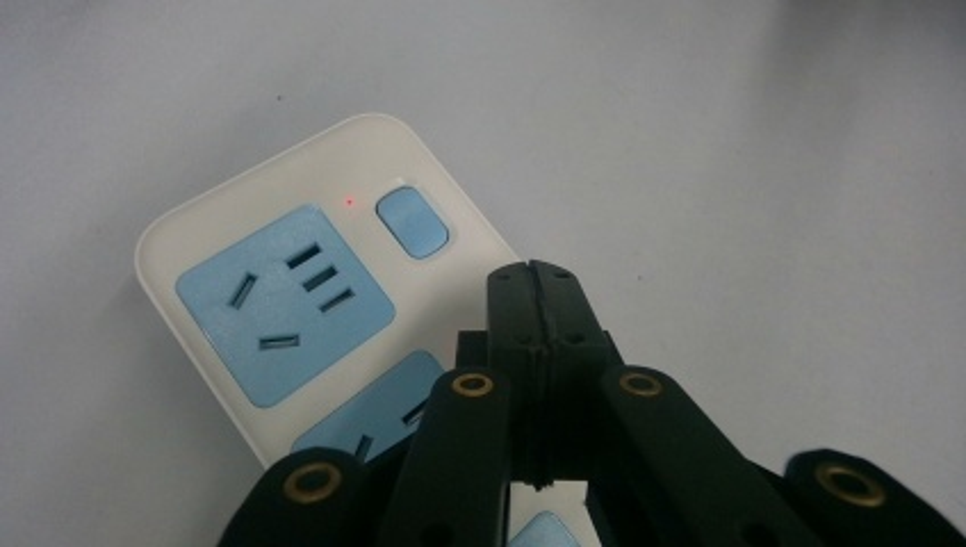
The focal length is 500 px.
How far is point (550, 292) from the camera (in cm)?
9.1
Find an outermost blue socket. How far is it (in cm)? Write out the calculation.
Location: (283, 297)
Edge pixels: (214, 349), (353, 253)
Apparent size = sqrt((353 - 214)^2 + (349 - 253)^2) = 169 px
Real size: about 3.4 cm
Distance from the camera = focal length * real size / apparent size = 500 * 3.4 / 169 = 10.1 cm
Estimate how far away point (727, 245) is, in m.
0.169
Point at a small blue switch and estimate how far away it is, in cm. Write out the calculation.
Location: (411, 219)
Edge pixels: (390, 192), (435, 252)
Apparent size = sqrt((435 - 390)^2 + (252 - 192)^2) = 75 px
Real size: about 1.8 cm
Distance from the camera = focal length * real size / apparent size = 500 * 1.8 / 75 = 12.0 cm
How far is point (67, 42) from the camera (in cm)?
14.7
